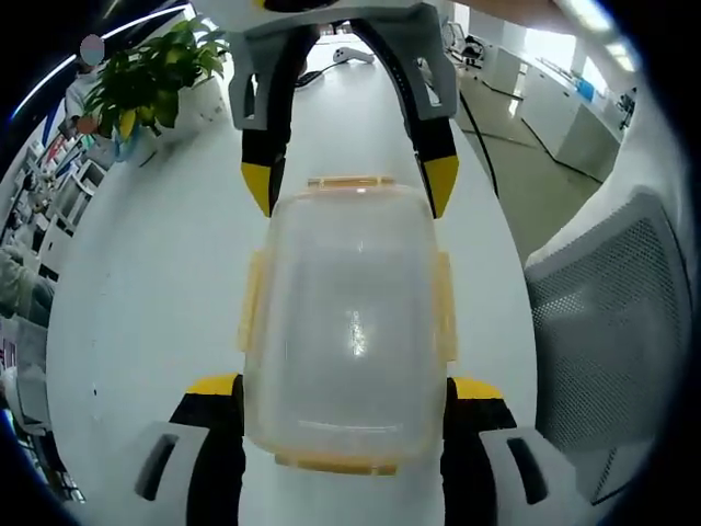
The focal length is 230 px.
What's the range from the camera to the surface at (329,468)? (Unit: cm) 8.8 cm.
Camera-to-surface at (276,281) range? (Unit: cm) 14.5 cm.
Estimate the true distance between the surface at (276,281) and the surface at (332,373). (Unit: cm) 6.8 cm.
